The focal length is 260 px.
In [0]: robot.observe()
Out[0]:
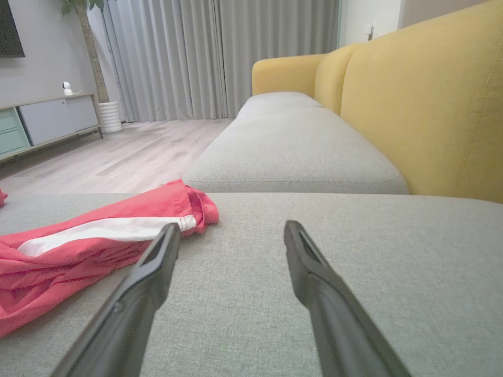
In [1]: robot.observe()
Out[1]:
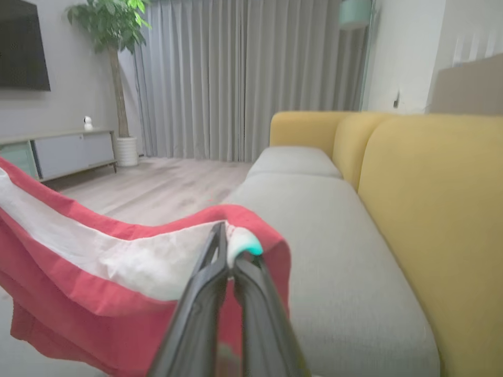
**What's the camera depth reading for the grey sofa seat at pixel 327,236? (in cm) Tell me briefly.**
Roughly 71.2 centimeters from the viewpoint.

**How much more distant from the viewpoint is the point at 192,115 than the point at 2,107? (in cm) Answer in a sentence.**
The point at 192,115 is farther by 173.5 centimeters.

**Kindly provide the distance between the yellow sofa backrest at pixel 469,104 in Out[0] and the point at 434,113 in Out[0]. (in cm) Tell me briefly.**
Looks like 8.8 centimeters.

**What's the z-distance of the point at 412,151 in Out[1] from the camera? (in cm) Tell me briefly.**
Roughly 78.2 centimeters.

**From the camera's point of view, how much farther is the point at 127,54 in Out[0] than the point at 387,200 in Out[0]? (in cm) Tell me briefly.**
About 312.2 centimeters.

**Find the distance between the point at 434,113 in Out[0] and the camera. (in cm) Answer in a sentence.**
The depth is 59.0 centimeters.

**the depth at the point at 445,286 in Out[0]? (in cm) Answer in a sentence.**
I'd estimate 23.5 centimeters.

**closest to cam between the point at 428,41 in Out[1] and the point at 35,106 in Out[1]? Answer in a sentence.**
I'd say the point at 428,41 in Out[1].

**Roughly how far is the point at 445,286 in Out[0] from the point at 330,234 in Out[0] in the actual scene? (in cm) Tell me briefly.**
Approximately 11.4 centimeters.

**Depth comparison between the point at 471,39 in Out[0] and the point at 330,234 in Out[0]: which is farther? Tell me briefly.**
The point at 471,39 in Out[0], by depth.

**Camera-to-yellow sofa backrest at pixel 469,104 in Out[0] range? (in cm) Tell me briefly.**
Approximately 50.2 centimeters.

